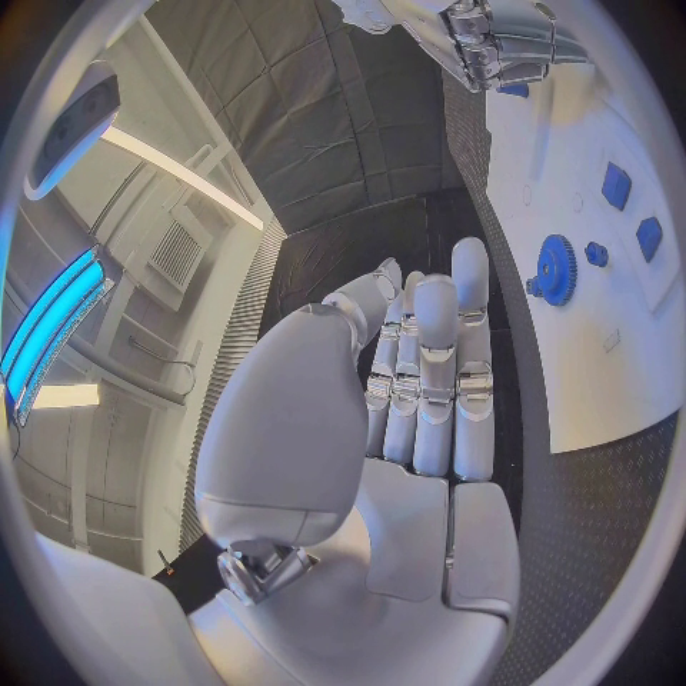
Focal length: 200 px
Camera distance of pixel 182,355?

1.4 metres.

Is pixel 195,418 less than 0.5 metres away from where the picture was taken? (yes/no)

No.

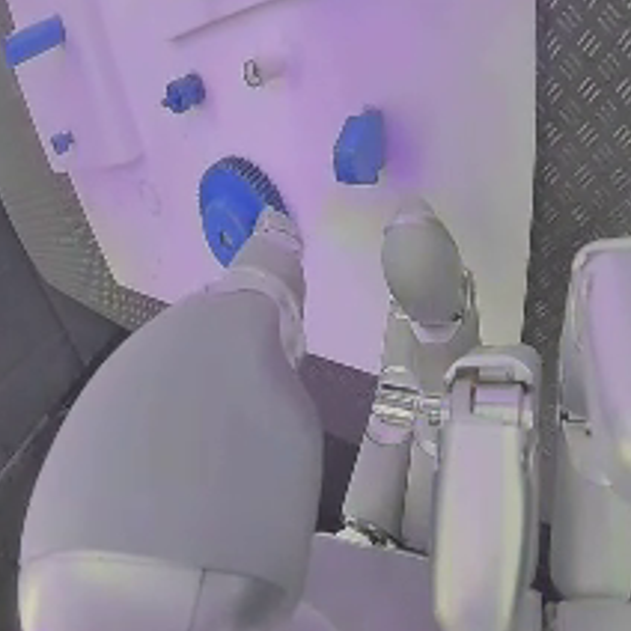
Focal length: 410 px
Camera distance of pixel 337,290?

0.2 metres.

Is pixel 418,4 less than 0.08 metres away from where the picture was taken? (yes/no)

No.

